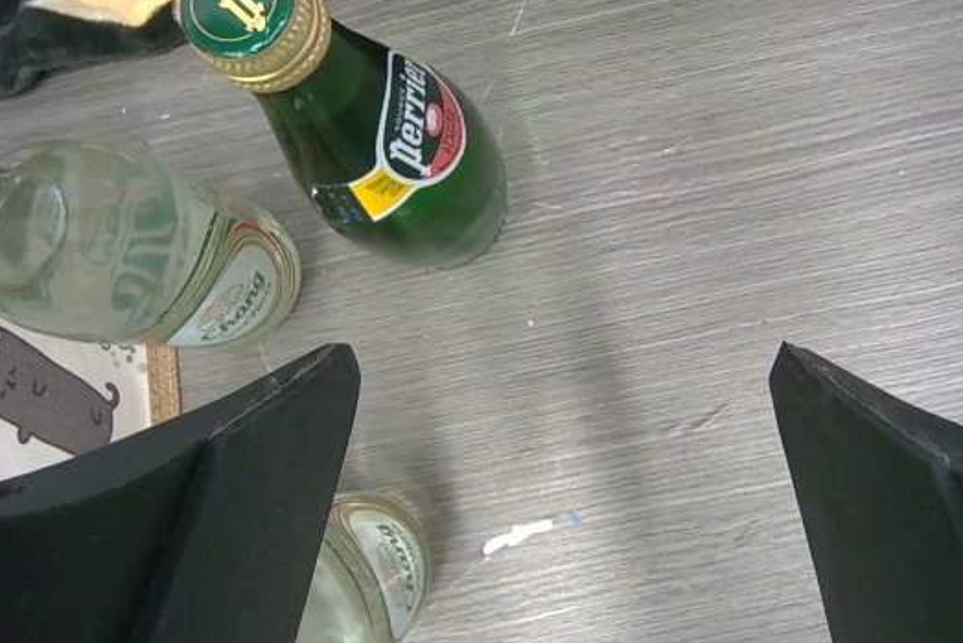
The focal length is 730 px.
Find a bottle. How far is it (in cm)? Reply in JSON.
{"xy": [391, 151], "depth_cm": 20.3}
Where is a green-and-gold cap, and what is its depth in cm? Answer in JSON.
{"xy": [256, 19], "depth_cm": 14.5}
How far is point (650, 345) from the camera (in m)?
0.32
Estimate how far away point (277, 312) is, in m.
0.31
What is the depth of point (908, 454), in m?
0.09
